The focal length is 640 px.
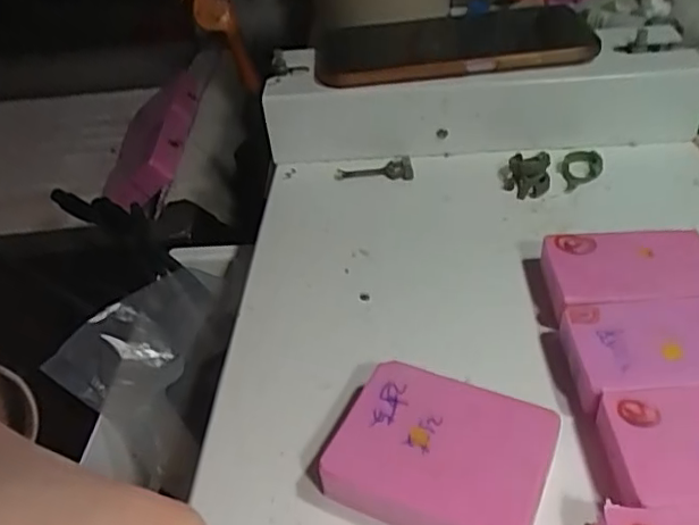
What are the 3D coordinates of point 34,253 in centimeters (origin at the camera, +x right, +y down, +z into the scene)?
(-23.5, -0.6, 49.2)

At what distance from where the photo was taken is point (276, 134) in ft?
1.259

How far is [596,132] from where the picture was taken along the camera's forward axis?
0.373 meters

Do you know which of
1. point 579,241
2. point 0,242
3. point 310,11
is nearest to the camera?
point 579,241

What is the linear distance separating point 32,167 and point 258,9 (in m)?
0.374

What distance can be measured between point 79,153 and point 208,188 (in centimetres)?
20.2

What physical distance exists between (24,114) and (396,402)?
0.680 m

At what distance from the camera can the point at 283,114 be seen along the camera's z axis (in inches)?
14.71

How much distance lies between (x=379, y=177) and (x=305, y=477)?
0.649 ft

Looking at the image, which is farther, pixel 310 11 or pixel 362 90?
pixel 310 11

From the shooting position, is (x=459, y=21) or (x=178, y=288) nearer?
(x=178, y=288)

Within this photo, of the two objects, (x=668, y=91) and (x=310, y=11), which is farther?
(x=310, y=11)

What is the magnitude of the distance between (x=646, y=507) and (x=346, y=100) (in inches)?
10.21

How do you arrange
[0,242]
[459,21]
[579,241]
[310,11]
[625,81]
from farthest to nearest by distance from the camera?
[310,11]
[0,242]
[459,21]
[625,81]
[579,241]

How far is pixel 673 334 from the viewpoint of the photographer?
239 mm

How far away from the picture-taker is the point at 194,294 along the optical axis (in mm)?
388

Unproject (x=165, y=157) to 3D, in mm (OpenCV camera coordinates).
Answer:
(-153, -87, 543)

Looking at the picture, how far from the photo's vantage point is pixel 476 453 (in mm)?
211

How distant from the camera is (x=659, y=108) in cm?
36.5

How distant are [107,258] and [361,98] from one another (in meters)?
0.241

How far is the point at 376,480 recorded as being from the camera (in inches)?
8.22

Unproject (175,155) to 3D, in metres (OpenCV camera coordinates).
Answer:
(-0.148, -0.092, 0.555)

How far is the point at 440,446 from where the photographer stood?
214 millimetres
